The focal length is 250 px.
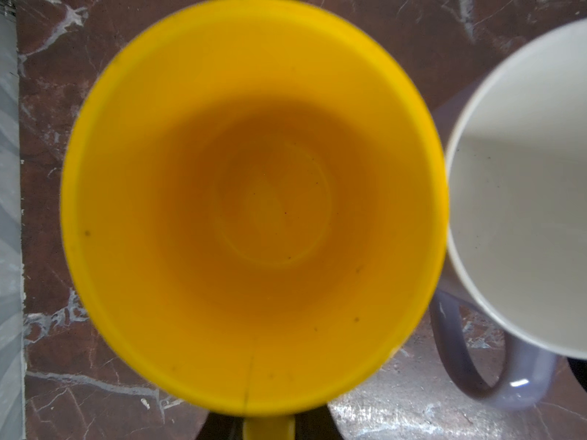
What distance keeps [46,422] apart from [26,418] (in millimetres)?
17

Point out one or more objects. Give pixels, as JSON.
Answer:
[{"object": "yellow mug", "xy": [255, 213]}]

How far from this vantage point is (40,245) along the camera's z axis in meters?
0.167

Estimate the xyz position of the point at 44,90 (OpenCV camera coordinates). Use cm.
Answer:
(-18.0, -8.8, 16.2)

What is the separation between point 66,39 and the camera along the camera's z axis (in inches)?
6.30

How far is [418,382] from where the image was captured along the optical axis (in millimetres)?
167

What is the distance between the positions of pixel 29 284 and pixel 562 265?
315mm

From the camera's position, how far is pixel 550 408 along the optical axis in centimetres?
16.8

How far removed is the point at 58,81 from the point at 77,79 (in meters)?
0.015

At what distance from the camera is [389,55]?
0.158 m

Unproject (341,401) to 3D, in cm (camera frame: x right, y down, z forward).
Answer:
(3.1, 11.3, 16.8)

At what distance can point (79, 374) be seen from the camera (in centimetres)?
17.1

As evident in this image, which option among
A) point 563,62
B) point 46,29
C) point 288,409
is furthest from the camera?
point 46,29

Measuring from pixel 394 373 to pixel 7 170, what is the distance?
1.179 ft

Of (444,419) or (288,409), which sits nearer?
(288,409)

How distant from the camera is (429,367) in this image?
0.167 meters

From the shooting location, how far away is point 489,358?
16.7 centimetres

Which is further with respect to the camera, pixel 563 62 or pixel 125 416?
pixel 125 416
